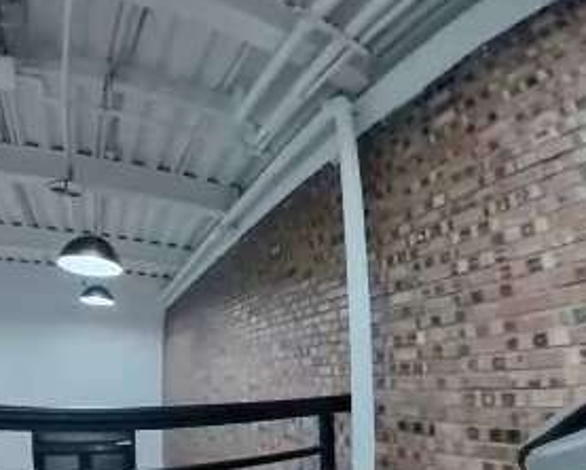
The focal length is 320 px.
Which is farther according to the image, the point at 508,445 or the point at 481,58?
the point at 481,58

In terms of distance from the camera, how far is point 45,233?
13.015 ft

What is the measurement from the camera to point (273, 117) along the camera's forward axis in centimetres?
204.3

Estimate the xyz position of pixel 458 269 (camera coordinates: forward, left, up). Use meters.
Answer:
(1.156, -0.634, -0.111)

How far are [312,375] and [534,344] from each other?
4.025 ft

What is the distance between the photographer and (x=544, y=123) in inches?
38.89

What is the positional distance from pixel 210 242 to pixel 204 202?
0.487 metres

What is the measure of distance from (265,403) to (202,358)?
2.689 m

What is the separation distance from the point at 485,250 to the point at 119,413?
56.28 inches

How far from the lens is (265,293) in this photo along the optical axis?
2478mm

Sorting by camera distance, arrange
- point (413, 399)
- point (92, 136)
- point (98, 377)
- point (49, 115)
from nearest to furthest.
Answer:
1. point (413, 399)
2. point (49, 115)
3. point (92, 136)
4. point (98, 377)

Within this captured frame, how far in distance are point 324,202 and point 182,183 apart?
176.3 cm

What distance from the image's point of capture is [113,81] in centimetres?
185.2

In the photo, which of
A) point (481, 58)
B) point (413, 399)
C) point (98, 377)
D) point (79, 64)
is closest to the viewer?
point (413, 399)

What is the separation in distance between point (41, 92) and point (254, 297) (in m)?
2.098

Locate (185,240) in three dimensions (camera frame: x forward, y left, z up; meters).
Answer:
(4.792, 1.632, -0.041)

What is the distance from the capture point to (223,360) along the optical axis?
2936 mm

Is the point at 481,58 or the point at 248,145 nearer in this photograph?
the point at 481,58

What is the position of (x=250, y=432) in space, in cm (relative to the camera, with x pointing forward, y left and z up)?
(218.9, 34.6, -155.2)

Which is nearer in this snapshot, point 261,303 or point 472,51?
point 472,51

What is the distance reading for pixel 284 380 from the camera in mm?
1969

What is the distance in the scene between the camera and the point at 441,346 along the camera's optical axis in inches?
43.87

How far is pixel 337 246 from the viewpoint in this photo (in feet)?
6.034
